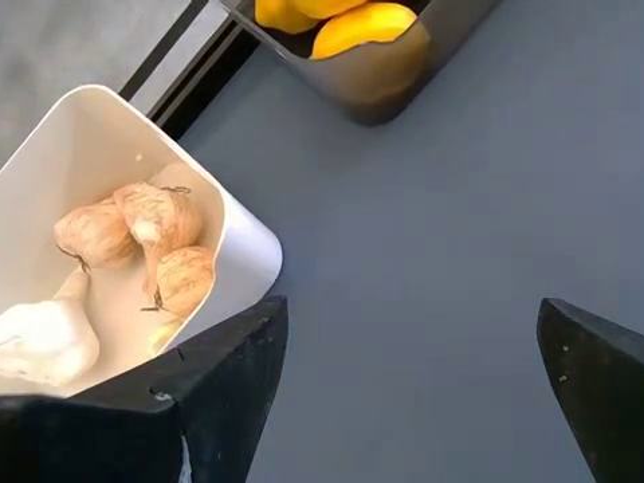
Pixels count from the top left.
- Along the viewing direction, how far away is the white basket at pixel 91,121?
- 268 mm.
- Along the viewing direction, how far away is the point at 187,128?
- 336 mm.
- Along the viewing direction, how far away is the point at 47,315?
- 268 mm.
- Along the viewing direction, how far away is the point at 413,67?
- 246 mm.
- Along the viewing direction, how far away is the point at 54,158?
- 270 mm.
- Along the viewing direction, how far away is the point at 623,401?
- 68 mm.
